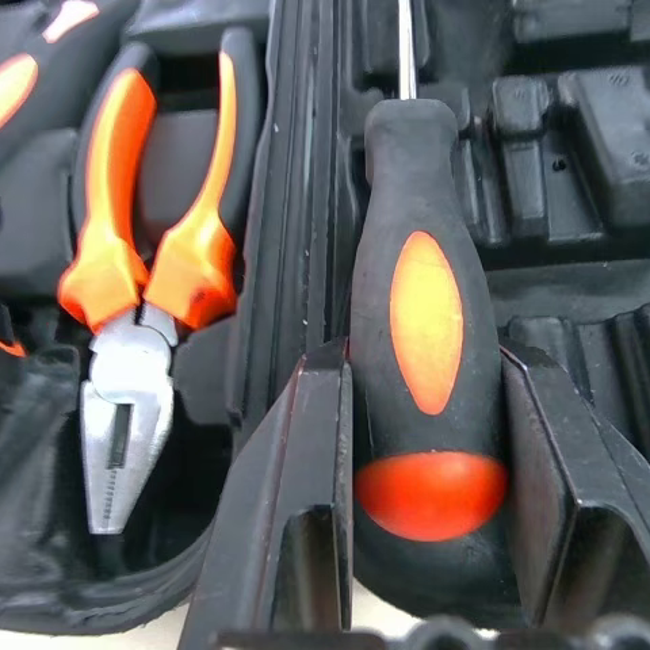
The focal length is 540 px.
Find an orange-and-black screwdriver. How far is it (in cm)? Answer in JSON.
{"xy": [423, 331], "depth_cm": 8.0}
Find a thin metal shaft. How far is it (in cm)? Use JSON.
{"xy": [405, 27], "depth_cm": 14.2}
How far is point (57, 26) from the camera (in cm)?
17.1
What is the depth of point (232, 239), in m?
0.129
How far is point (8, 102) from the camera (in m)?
0.156
